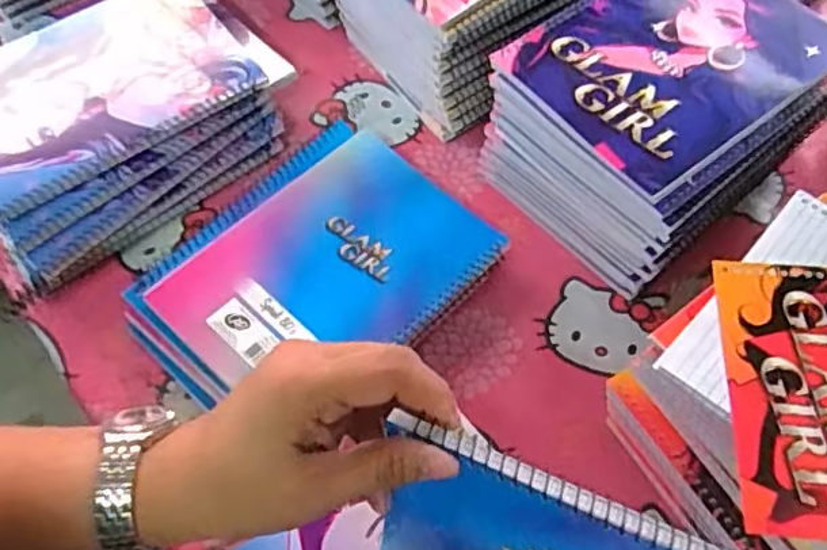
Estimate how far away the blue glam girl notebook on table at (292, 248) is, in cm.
51.7
